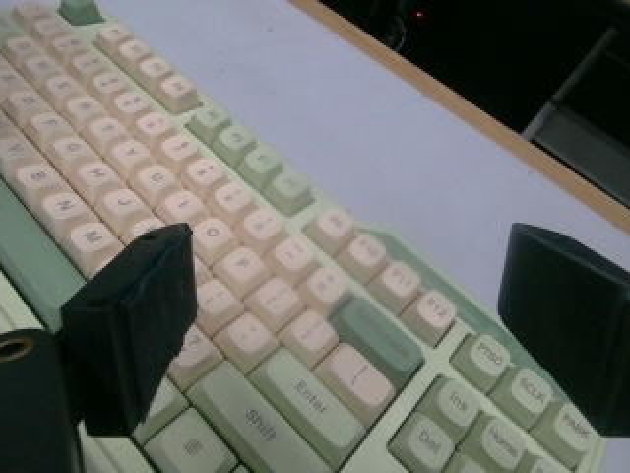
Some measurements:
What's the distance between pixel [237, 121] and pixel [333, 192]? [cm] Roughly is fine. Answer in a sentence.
That's roughly 8 centimetres.
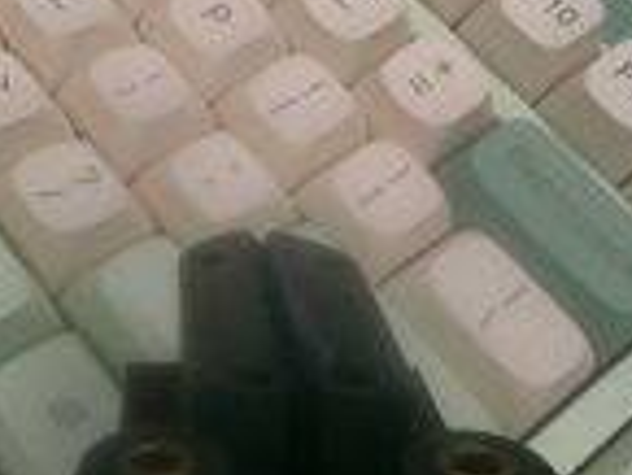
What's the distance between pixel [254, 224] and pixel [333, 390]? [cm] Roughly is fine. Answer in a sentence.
That's roughly 5 centimetres.
